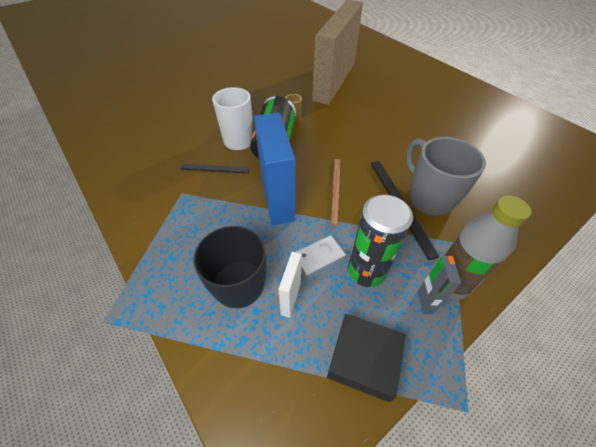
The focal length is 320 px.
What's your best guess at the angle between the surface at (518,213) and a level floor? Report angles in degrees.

Approx. 2°

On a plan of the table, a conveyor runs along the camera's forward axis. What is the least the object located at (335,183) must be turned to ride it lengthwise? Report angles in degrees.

Approx. 6°

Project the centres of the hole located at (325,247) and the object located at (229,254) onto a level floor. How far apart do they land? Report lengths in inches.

Approx. 5.1 in

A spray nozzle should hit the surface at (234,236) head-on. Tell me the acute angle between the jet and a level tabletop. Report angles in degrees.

Approx. 2°

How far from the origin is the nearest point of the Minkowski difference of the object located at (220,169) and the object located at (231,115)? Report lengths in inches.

Approx. 2.0 in

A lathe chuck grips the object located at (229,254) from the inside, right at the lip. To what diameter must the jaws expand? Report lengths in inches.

Approx. 3.1 in

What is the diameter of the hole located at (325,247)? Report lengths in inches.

Approx. 0.7 in

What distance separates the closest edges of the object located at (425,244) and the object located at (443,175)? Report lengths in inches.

Approx. 0.5 in

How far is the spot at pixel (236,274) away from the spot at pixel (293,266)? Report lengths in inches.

Approx. 4.5 in

